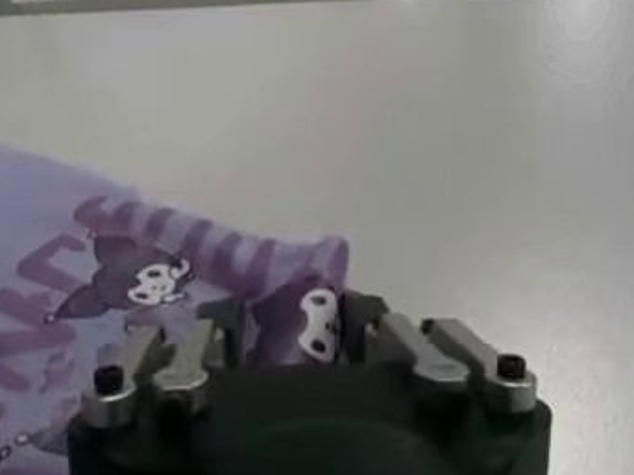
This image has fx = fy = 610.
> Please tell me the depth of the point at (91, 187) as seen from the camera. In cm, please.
29.7 cm
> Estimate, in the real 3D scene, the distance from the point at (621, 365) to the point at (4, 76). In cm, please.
50.4 cm
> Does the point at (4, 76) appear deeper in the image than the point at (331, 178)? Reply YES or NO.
YES
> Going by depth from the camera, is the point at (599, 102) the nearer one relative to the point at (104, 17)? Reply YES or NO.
YES
